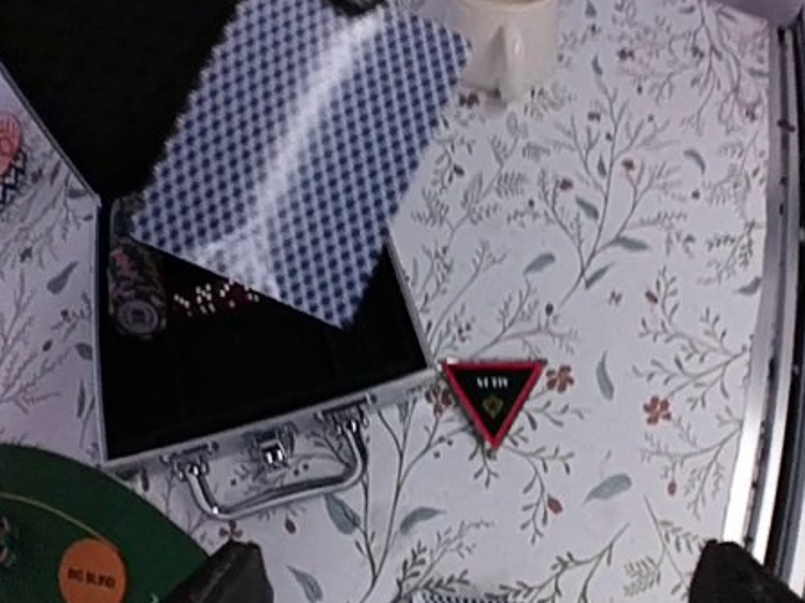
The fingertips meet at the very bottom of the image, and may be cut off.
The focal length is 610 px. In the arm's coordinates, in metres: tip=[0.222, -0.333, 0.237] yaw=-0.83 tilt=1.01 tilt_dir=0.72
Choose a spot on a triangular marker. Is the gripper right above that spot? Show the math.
Triangular marker: pixel (492, 387)
Spot straight below the gripper: (470, 601)
Error right in the picture: about 0.013 m
Error up in the picture: about 0.122 m
Picture right, in the arm's axes = (cos(yaw), sin(yaw)) = (cos(-0.83), sin(-0.83)) = (0.675, -0.738)
Picture up, in the arm's axes = (-sin(yaw), cos(yaw)) = (0.738, 0.675)
Move = error right * picture right + error up * picture up = 0.013 * (0.675, -0.738) + 0.122 * (0.738, 0.675) = (0.099, 0.073) m
Target = tip + move = (0.222, -0.333) + (0.099, 0.073) = (0.321, -0.260) m
Length of the move = sqrt(0.099^2 + 0.073^2) = 0.123 m
Lined up (within 0.02 m)? 0.123 >= 0.02, so no
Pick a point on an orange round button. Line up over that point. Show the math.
Orange round button: pixel (92, 571)
Spot straight below the gripper: (470, 601)
Error right in the picture: about -0.221 m
Error up in the picture: about -0.006 m, ignoring height (the point only appears above the landing spot because of the viewpoint)
Picture right, in the arm's axes = (cos(yaw), sin(yaw)) = (cos(-0.83), sin(-0.83)) = (0.675, -0.738)
Picture up, in the arm's axes = (-sin(yaw), cos(yaw)) = (0.738, 0.675)
Move = error right * picture right + error up * picture up = -0.221 * (0.675, -0.738) + (-0.006) * (0.738, 0.675) = (-0.154, 0.159) m
Target = tip + move = (0.222, -0.333) + (-0.154, 0.159) = (0.068, -0.174) m
Length of the move = sqrt((-0.154)^2 + 0.159^2) = 0.221 m
Lined up before moving (within 0.02 m)? 0.221 >= 0.02, so no
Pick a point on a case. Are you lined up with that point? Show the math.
Case: pixel (99, 9)
Spot straight below the gripper: (470, 601)
Error right in the picture: about -0.207 m
Error up in the picture: about 0.261 m
Picture right, in the arm's axes = (cos(yaw), sin(yaw)) = (cos(-0.83), sin(-0.83)) = (0.675, -0.738)
Picture up, in the arm's axes = (-sin(yaw), cos(yaw)) = (0.738, 0.675)
Move = error right * picture right + error up * picture up = -0.207 * (0.675, -0.738) + 0.261 * (0.738, 0.675) = (0.053, 0.329) m
Target = tip + move = (0.222, -0.333) + (0.053, 0.329) = (0.275, -0.004) m
Length of the move = sqrt(0.053^2 + 0.329^2) = 0.333 m
Lined up (within 0.02 m)? 0.333 >= 0.02, so no
